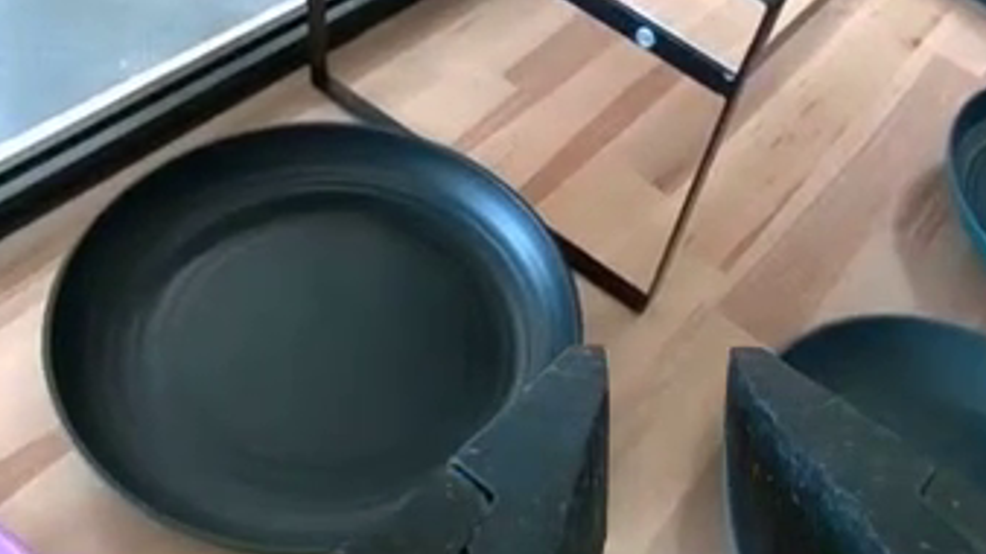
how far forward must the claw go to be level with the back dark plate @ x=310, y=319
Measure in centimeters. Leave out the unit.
24.9
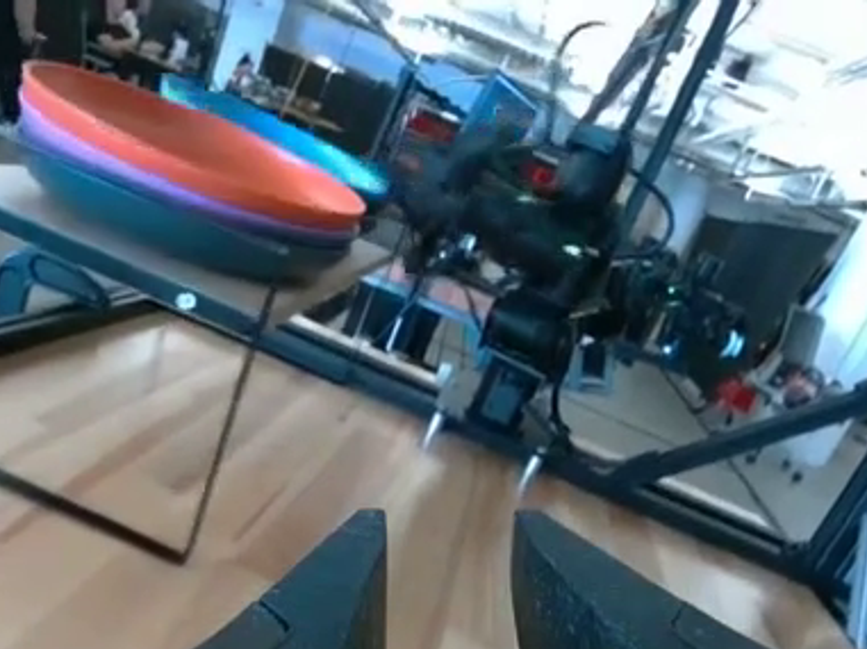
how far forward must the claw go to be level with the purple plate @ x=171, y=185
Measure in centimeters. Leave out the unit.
25.5
